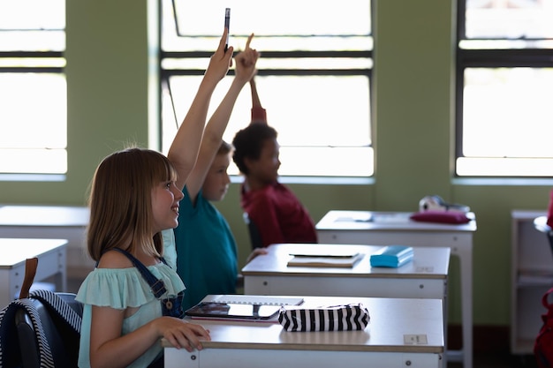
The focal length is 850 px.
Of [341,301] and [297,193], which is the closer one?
[341,301]

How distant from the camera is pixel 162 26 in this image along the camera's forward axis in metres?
5.50

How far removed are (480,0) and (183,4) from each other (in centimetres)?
190

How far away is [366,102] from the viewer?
5508mm

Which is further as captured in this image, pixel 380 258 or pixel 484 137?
pixel 484 137

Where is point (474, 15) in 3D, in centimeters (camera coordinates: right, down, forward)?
(123, -104, 529)

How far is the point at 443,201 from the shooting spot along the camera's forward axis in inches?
188

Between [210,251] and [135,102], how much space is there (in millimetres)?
2519

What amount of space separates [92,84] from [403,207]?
6.83 ft

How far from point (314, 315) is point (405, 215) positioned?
8.89ft

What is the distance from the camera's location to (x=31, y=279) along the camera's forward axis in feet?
6.81

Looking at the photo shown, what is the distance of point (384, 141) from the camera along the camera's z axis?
5141 millimetres

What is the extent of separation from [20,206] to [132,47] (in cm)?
120

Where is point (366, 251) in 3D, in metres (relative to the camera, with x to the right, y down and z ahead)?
(0.36, 0.27, 3.46)

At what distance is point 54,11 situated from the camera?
18.4 feet

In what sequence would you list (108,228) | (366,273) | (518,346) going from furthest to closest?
(518,346), (366,273), (108,228)

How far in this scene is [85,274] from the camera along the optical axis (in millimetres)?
4695

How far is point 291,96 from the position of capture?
5.57m

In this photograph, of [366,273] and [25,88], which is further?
[25,88]

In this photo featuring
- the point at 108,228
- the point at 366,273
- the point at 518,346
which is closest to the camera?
the point at 108,228

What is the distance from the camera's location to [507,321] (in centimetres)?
519

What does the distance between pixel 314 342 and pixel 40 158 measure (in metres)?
4.17

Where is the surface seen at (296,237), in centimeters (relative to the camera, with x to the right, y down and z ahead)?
(10, 27, 427)
